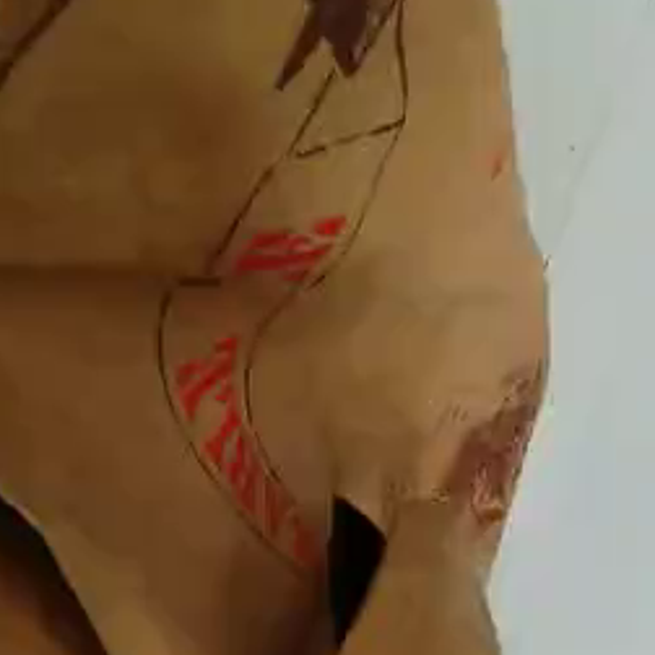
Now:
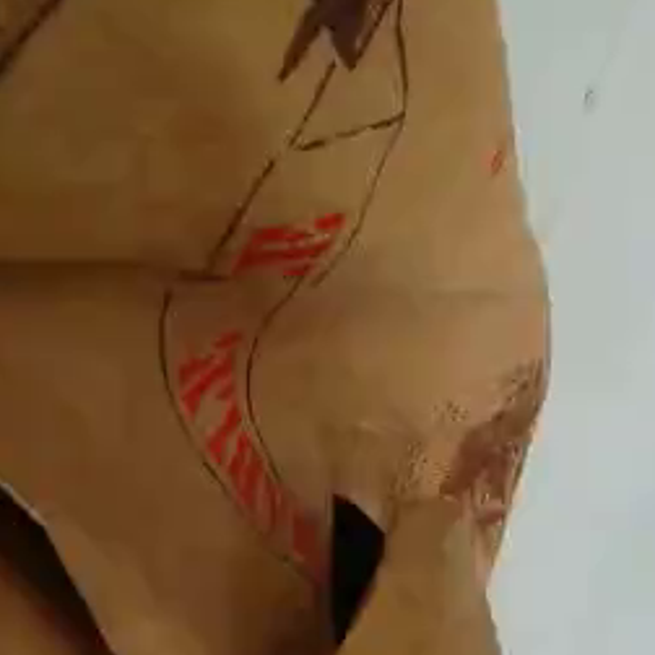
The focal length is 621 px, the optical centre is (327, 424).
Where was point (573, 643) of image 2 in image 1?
[593, 604]
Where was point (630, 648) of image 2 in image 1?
[654, 611]
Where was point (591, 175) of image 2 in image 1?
out of view
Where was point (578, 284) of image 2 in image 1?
[629, 204]
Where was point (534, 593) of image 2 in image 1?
[554, 552]
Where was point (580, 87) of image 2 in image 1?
out of view
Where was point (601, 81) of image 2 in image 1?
out of view
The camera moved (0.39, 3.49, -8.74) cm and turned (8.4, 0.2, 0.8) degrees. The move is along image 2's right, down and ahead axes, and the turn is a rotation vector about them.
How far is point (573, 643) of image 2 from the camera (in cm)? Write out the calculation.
Same point in image 1: (593, 604)
Lens distortion: small
With the camera's turn undone = (593, 604) rotated by (-8.4, -0.2, -0.8) degrees = (608, 703)
Parallax in y = 703 - 643 = 60 px
Pixels from centre = 703 - 424 = 279 px
Depth = (focal length · move down - pixels from centre · move ahead) / parallax = (621 · 3.49 - 279 · (-8.74)) / 60 = (2167.29 - (-2438.46)) / 60 = 4605.75 / 60 = 76.8 cm
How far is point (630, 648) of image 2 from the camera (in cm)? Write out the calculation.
Same point in image 1: (654, 611)
Lens distortion: small
With the camera's turn undone = (654, 611) rotated by (-8.4, -0.2, -0.8) degrees = (673, 710)
Parallax in y = 710 - 648 = 62 px
Pixels from centre = 710 - 424 = 286 px
Depth = (focal length · move down - pixels from centre · move ahead) / parallax = (621 · 3.49 - 286 · (-8.74)) / 62 = (2167.29 - (-2499.64)) / 62 = 4666.93 / 62 = 75.3 cm
